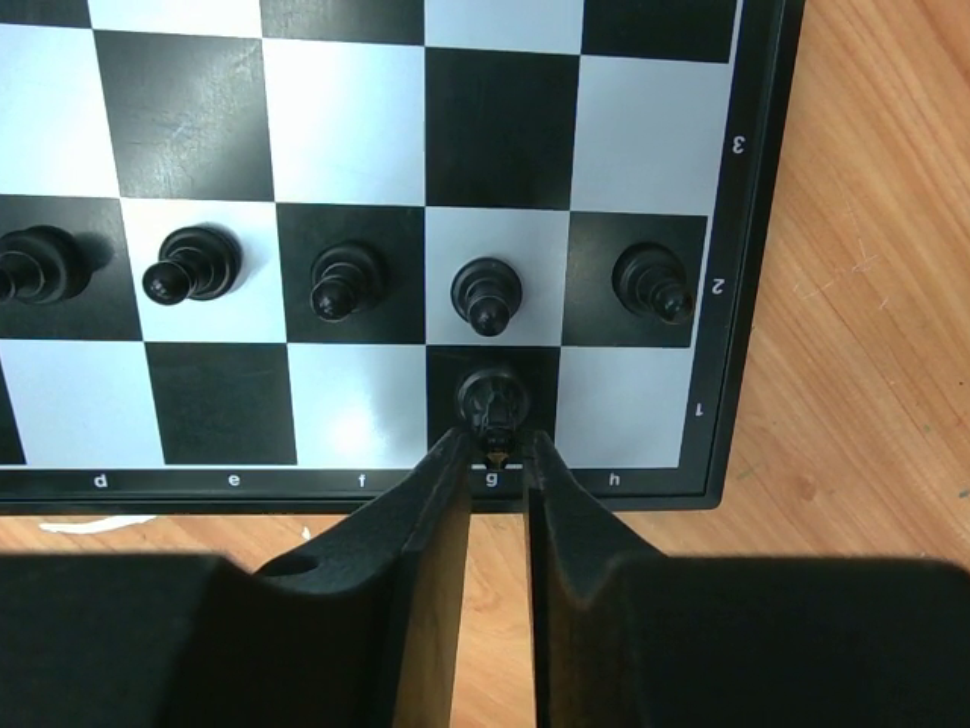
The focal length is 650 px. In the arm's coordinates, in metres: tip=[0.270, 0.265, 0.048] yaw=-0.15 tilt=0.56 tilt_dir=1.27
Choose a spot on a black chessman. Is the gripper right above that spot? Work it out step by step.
Black chessman: at (35, 272)
Where the gripper would land: (496, 442)
Error right in the picture: about -0.093 m
Error up in the picture: about 0.041 m
Picture right, in the arm's axes = (cos(yaw), sin(yaw)) = (cos(-0.15), sin(-0.15)) = (0.989, -0.149)
Picture up, in the arm's axes = (-sin(yaw), cos(yaw)) = (0.149, 0.989)
Move = error right * picture right + error up * picture up = -0.093 * (0.989, -0.149) + 0.041 * (0.149, 0.989) = (-0.086, 0.054) m
Goal = tip + move = (0.270, 0.265) + (-0.086, 0.054) = (0.184, 0.319) m
Length of the move = sqrt((-0.086)^2 + 0.054^2) = 0.102 m
Lined up (within 0.02 m)? 0.102 >= 0.02, so no
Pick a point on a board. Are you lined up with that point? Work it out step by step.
Board: at (540, 132)
Where the gripper would land: (496, 442)
Error right in the picture: about 0.010 m
Error up in the picture: about 0.067 m
Picture right, in the arm's axes = (cos(yaw), sin(yaw)) = (cos(-0.15), sin(-0.15)) = (0.989, -0.149)
Picture up, in the arm's axes = (-sin(yaw), cos(yaw)) = (0.149, 0.989)
Move = error right * picture right + error up * picture up = 0.010 * (0.989, -0.149) + 0.067 * (0.149, 0.989) = (0.020, 0.065) m
Goal = tip + move = (0.270, 0.265) + (0.020, 0.065) = (0.290, 0.330) m
Length of the move = sqrt(0.020^2 + 0.065^2) = 0.068 m
Lined up (within 0.02 m)? 0.068 >= 0.02, so no
